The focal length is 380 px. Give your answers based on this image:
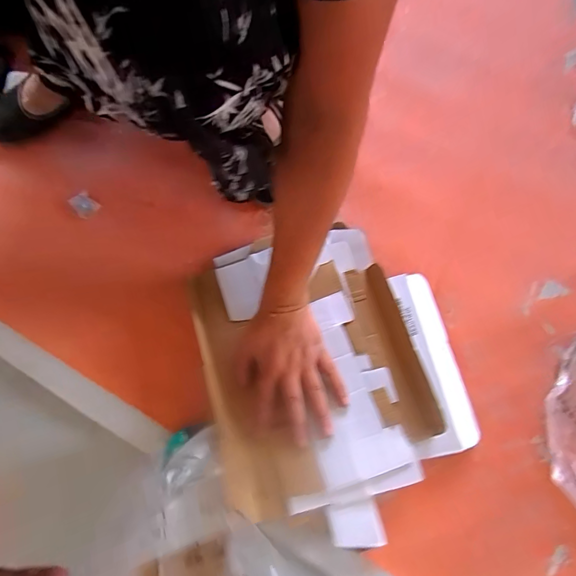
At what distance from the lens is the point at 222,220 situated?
0.56m

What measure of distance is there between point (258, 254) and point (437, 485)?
364 mm

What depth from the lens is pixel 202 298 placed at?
1.671 feet

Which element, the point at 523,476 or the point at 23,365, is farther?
the point at 23,365

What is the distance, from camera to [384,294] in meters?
0.47

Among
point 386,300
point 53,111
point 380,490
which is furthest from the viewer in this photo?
point 53,111

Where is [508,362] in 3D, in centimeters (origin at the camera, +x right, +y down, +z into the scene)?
(27.0, 9.2, 46.2)

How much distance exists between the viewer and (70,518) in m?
0.49

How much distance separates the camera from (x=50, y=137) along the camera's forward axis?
0.60 m

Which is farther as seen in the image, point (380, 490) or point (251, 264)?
point (251, 264)

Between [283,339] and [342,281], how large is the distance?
4.47 inches

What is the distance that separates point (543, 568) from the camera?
413mm

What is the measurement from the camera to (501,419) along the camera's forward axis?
452 mm

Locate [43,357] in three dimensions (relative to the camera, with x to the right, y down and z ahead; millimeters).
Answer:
(-332, 94, 512)

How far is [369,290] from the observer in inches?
19.31

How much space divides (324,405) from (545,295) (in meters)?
0.33

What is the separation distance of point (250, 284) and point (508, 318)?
13.52 inches

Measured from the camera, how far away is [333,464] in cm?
42.4

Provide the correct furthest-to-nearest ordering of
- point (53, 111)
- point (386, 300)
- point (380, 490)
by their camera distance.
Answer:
point (53, 111), point (386, 300), point (380, 490)

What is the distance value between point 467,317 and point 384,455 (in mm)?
204

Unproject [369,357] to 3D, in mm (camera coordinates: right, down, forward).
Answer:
(102, 87, 470)

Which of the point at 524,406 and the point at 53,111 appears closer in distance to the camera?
the point at 524,406

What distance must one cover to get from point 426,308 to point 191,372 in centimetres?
31.8
